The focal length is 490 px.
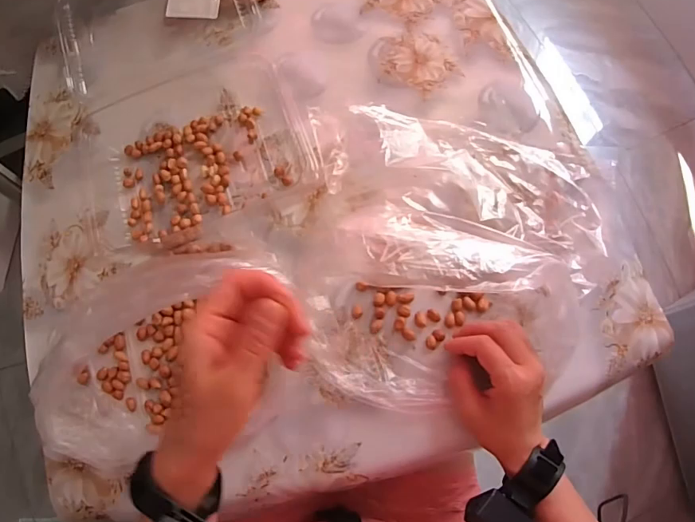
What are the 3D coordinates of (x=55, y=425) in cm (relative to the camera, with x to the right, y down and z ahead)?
(-26.6, 16.4, 37.8)

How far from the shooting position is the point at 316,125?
45.9 centimetres

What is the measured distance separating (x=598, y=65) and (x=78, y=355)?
1352mm

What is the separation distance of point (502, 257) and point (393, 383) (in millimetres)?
145

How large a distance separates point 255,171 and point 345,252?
160 millimetres

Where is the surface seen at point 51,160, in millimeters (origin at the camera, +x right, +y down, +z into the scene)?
(-354, -110, 497)

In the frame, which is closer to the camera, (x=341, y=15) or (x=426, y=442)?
(x=426, y=442)

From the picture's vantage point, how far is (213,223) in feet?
1.502

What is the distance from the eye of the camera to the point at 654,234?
1.020m

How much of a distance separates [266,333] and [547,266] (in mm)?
229

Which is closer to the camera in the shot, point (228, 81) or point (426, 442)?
point (426, 442)

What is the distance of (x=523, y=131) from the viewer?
48.5cm

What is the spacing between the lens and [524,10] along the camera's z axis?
3.902 feet

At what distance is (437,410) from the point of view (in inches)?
16.77

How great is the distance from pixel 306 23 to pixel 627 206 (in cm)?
89.5

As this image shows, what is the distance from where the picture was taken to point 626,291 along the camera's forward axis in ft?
1.450

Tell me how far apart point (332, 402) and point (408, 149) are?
0.241m

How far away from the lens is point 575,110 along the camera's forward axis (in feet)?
6.096

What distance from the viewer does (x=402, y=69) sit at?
20.16 inches

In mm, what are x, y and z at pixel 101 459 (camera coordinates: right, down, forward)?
(-225, 195, 390)
